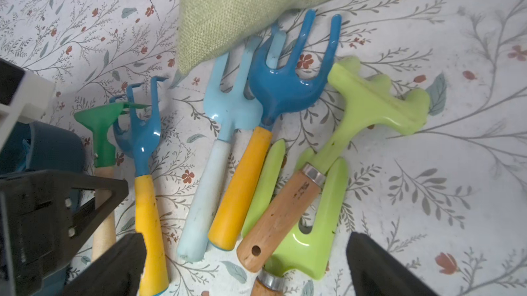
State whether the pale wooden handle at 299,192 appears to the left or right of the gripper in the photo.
Right.
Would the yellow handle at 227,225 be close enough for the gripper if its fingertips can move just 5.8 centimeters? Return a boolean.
False
